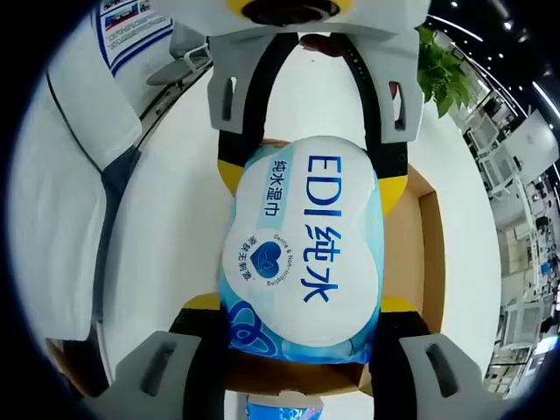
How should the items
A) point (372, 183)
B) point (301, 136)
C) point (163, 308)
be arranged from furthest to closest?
point (301, 136) → point (163, 308) → point (372, 183)

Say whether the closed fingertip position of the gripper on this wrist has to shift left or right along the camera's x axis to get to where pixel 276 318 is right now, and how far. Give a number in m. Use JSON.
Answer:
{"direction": "left", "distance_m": 0.018}

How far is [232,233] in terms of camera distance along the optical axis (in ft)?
0.290

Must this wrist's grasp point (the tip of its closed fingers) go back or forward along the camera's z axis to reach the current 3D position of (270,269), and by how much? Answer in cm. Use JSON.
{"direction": "back", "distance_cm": 4.9}

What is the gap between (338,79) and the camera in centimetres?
49.3

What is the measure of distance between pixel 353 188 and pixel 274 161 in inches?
1.81

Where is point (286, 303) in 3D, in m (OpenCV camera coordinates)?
(-0.003, 0.038, 0.072)

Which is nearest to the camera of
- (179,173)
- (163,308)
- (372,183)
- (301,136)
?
(372,183)

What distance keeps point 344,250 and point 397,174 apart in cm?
5.9

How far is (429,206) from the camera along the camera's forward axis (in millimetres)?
272

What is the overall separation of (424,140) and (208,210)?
63.8cm

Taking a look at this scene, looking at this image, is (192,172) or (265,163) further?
(192,172)

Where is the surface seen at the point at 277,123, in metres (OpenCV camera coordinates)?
(-0.032, -0.189, 0.357)

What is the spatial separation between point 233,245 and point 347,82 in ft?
2.143

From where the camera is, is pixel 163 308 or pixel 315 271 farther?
pixel 163 308

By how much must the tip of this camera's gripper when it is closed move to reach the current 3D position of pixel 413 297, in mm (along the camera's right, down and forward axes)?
(165, 69, 80)

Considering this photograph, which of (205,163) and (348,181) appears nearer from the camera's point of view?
(348,181)

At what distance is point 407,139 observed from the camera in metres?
0.080

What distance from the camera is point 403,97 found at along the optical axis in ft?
0.214

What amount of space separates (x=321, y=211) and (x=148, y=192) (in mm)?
329

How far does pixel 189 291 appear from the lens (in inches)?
8.62

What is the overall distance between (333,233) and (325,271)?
0.017 m

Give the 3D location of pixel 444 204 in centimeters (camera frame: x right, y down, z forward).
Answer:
(39.8, -2.4, 36.8)

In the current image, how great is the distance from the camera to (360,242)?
7.8cm

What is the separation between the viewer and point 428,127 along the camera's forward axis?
19.93 inches

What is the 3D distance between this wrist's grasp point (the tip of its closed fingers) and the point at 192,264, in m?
0.191

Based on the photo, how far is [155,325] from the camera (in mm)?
185
